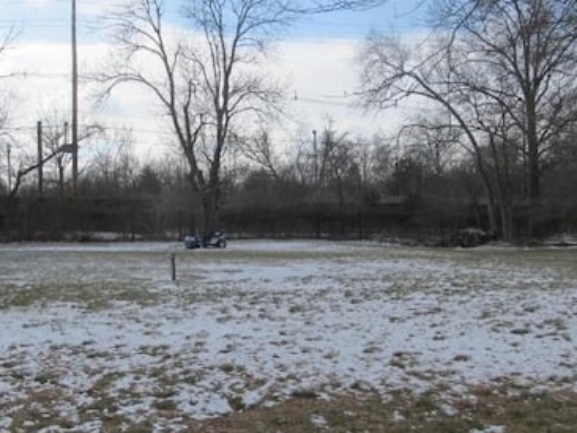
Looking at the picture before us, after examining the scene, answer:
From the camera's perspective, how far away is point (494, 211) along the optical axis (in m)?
40.3

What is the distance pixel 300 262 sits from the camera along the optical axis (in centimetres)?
2141

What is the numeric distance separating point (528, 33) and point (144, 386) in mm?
4787

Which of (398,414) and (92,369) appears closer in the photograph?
(398,414)

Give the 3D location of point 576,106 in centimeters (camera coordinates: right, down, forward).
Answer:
(910, -351, 2315)

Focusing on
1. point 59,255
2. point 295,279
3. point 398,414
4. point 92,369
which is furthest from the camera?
point 59,255

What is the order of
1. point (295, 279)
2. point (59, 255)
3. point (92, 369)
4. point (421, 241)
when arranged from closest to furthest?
point (92, 369)
point (295, 279)
point (59, 255)
point (421, 241)

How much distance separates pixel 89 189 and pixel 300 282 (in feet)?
123

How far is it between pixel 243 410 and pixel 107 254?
2282cm

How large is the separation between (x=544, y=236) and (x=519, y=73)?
12094 millimetres

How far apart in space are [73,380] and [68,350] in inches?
52.2

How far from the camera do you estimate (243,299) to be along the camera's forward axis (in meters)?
11.6

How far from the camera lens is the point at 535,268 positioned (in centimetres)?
1865

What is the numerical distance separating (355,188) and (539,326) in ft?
165

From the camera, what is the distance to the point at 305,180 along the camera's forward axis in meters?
60.9

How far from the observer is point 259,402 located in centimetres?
582

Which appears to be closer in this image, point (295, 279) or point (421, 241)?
point (295, 279)

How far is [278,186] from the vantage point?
182 feet

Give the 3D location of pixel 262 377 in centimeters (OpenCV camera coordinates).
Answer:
(-25, 150, 659)

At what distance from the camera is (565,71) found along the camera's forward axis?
77.0ft

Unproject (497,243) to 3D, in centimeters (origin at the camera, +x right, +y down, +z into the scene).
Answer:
(1073, 139, 3731)

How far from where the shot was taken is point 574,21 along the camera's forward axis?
21.2 ft

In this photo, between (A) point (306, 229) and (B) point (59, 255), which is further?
(A) point (306, 229)
